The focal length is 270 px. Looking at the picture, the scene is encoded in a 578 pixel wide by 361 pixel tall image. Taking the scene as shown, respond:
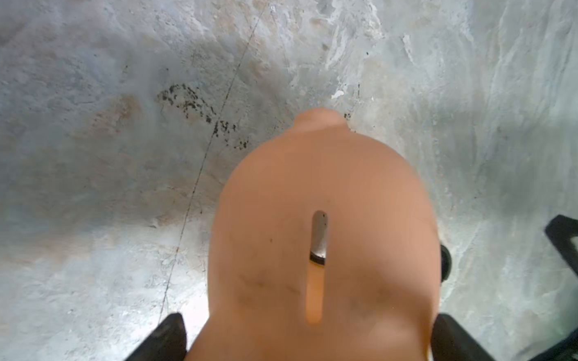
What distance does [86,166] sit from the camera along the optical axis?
0.156 metres

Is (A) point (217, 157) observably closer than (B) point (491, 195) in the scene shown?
Yes

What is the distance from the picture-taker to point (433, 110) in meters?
0.241

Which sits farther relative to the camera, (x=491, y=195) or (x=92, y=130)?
(x=491, y=195)

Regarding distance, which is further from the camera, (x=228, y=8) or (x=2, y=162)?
(x=228, y=8)

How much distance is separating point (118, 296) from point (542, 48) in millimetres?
456

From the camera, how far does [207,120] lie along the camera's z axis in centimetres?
17.5

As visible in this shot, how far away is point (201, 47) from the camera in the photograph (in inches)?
6.75

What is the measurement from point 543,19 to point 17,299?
50.7cm

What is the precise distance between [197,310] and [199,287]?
14mm

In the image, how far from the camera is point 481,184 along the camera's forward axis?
26.8 cm

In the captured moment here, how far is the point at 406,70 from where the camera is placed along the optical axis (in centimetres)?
22.7

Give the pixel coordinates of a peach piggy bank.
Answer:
[364,193]

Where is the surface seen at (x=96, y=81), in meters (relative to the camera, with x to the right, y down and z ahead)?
(-0.105, -0.051, 0.155)

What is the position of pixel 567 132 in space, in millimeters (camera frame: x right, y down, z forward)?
(349, -56, 320)

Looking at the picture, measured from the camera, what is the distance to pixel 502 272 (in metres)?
0.287

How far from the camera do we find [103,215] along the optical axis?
161 millimetres

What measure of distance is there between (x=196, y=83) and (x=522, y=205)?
352 millimetres
